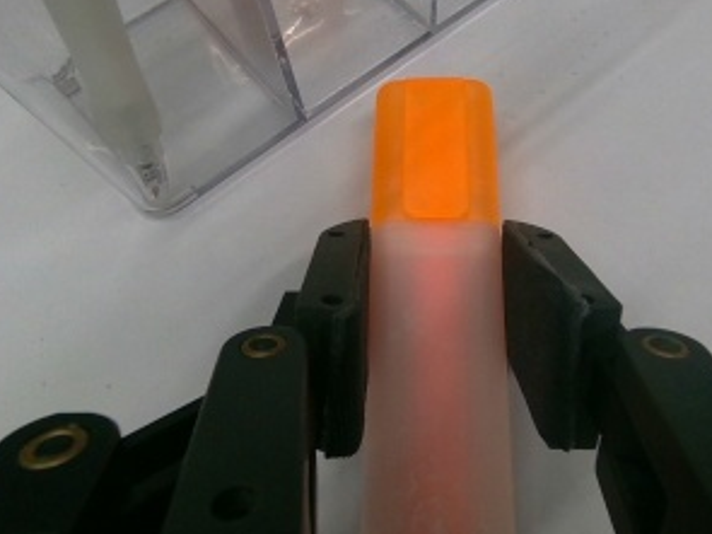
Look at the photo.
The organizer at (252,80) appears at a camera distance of 13.6 cm.
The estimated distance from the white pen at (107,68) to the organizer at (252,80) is 4.8 cm.
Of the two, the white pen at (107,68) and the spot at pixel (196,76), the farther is the spot at pixel (196,76).
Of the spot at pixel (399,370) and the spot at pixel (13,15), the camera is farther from the spot at pixel (13,15).
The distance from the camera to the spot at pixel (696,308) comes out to 10.5 cm.
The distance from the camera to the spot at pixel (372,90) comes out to 13.2 cm.
